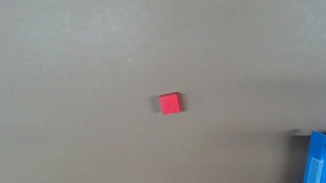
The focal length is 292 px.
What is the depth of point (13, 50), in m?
0.561
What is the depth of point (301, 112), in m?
0.556
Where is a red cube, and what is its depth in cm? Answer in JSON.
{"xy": [169, 102], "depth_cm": 55.7}
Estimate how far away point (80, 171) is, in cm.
61.4
